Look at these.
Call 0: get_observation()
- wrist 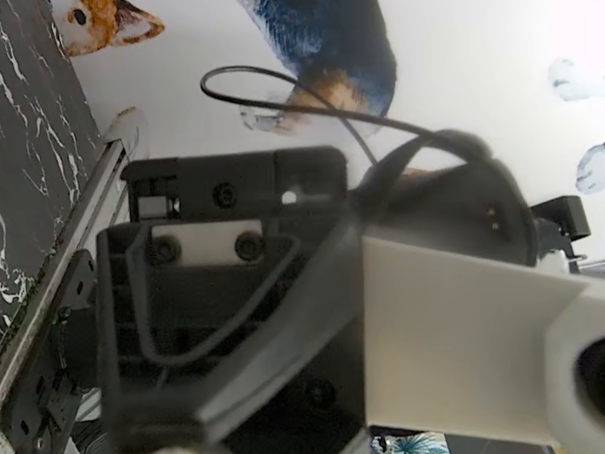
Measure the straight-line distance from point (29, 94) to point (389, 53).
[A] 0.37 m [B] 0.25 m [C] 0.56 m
A

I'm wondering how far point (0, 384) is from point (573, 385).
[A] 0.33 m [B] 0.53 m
A

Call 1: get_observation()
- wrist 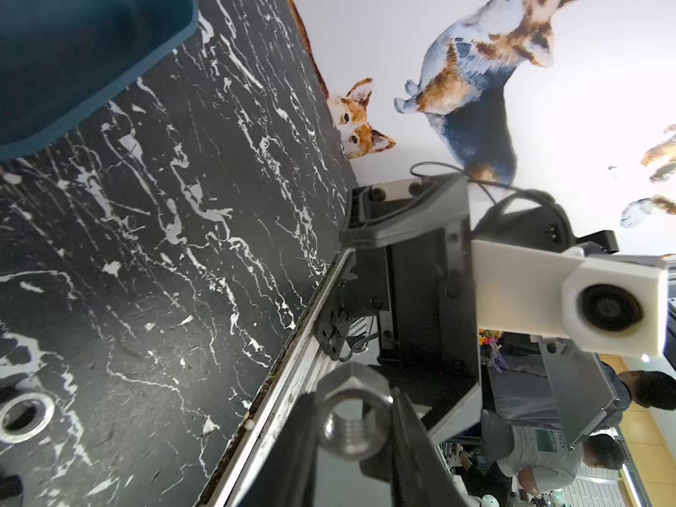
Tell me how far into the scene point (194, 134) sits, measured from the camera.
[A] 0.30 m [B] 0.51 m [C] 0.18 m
A

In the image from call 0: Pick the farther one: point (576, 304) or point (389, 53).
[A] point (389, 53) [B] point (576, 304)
A

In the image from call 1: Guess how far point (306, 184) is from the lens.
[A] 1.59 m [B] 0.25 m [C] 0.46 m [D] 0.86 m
C

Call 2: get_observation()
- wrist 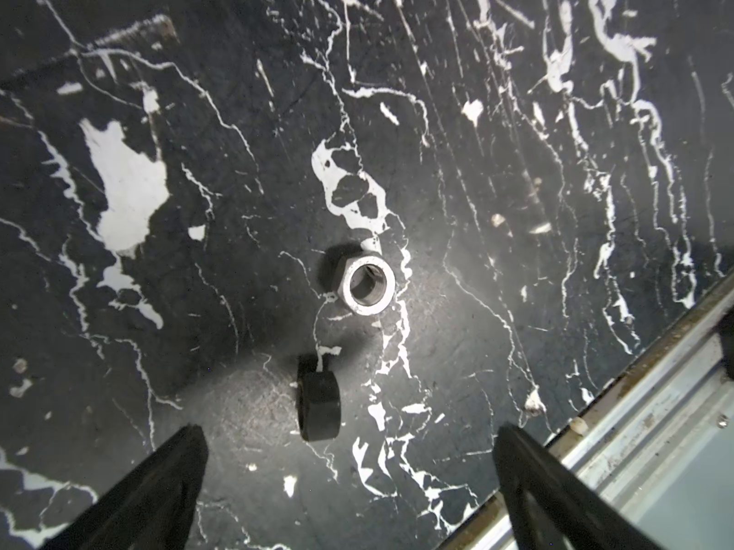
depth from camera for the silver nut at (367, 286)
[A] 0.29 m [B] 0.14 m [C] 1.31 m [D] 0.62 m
B

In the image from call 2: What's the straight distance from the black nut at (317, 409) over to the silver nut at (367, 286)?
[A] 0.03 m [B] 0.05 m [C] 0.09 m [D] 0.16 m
B

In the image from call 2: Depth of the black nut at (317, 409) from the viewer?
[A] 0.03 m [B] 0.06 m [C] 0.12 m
C

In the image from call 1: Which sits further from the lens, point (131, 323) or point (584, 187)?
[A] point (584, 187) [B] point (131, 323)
A

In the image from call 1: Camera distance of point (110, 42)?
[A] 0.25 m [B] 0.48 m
A

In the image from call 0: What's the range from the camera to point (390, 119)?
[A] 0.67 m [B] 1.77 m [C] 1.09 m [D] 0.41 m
A

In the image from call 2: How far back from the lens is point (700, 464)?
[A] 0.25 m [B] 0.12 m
A

